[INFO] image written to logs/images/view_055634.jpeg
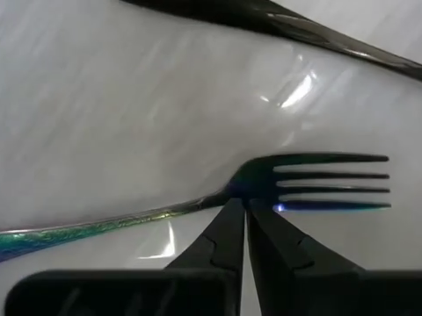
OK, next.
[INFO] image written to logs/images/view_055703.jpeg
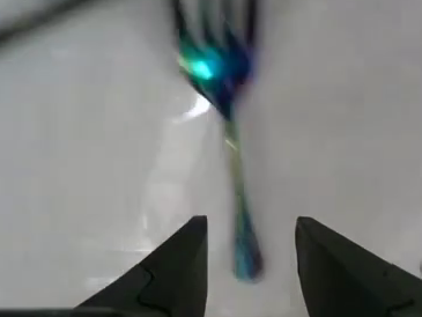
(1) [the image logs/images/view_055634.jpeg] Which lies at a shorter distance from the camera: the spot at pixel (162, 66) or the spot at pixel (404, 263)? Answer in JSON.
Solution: {"answer": "spot at pixel (162, 66)"}
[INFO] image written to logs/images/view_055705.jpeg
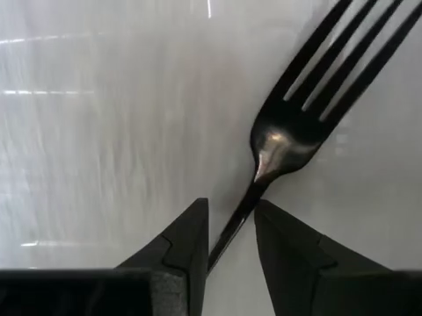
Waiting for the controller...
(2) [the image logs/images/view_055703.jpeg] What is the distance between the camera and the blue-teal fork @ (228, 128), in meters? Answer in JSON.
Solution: {"answer_m": 0.133}
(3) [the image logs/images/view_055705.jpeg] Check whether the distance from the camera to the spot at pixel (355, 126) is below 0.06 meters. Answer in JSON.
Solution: {"answer": false}
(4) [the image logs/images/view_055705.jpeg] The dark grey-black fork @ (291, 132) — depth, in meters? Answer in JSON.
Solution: {"answer_m": 0.098}
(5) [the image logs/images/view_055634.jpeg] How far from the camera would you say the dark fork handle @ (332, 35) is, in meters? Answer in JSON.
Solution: {"answer_m": 0.095}
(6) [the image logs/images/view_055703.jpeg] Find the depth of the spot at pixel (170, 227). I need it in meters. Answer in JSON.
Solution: {"answer_m": 0.170}
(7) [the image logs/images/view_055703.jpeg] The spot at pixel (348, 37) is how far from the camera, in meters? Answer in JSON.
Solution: {"answer_m": 0.112}
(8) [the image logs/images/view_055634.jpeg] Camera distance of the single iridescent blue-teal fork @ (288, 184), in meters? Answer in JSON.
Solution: {"answer_m": 0.110}
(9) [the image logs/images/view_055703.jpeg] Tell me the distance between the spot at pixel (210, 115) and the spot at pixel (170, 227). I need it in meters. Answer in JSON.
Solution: {"answer_m": 0.065}
